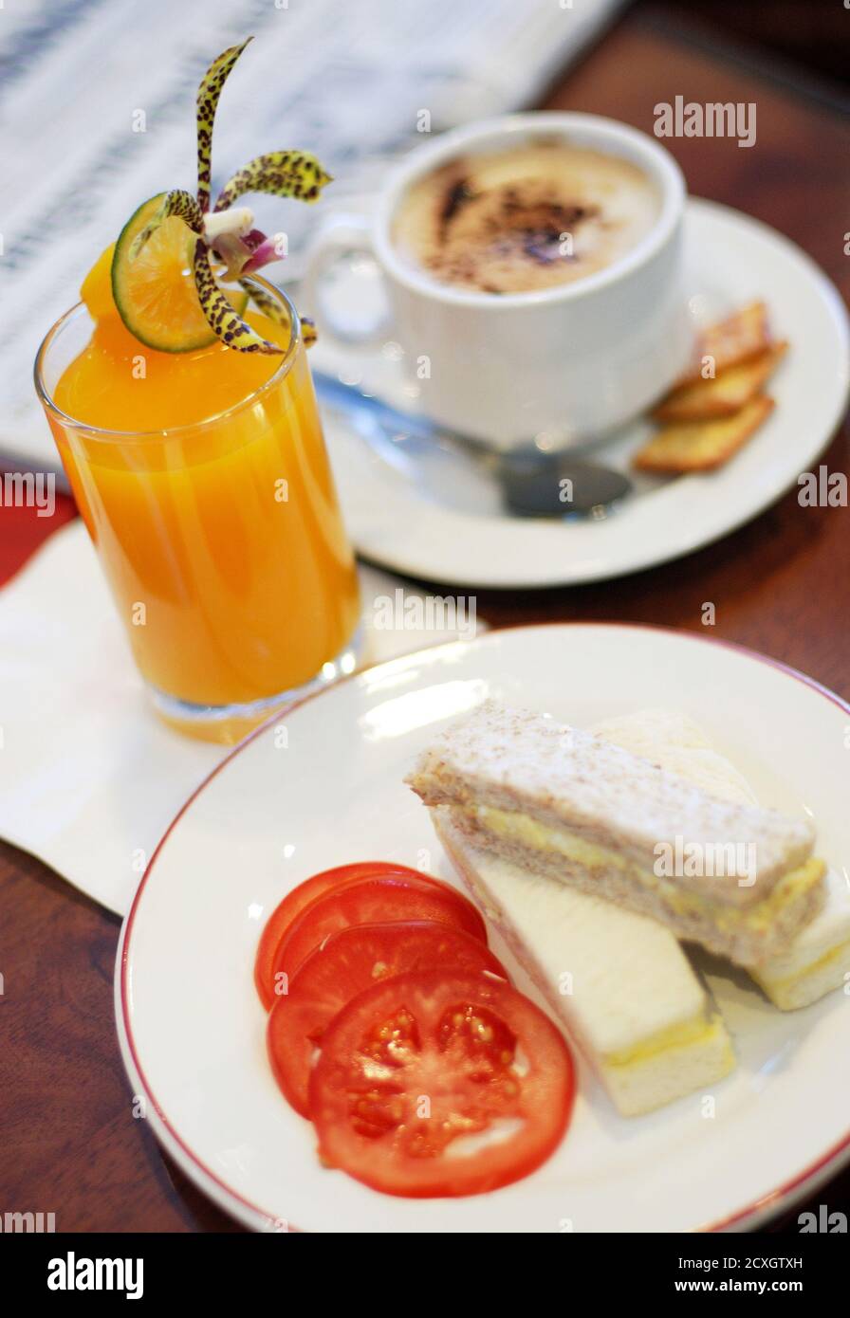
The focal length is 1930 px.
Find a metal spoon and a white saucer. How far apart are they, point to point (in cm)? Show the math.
Metal spoon: at (508, 469), depth ~ 56.3 cm
White saucer: at (655, 512), depth ~ 53.2 cm
Offset across the image ~ 4.2 cm
Depth offset = 56.3 - 53.2 = 3.1 cm
Straight-line distance = sqrt(offset across the image**2 + depth offset**2) = sqrt(4.2**2 + 3.1**2) = 5.2 cm
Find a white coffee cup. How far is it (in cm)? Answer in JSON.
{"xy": [537, 331], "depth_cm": 52.5}
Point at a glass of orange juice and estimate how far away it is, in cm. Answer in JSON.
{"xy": [206, 513], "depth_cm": 47.5}
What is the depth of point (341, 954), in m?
0.440
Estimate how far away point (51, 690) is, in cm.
53.3
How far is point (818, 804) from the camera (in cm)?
45.1
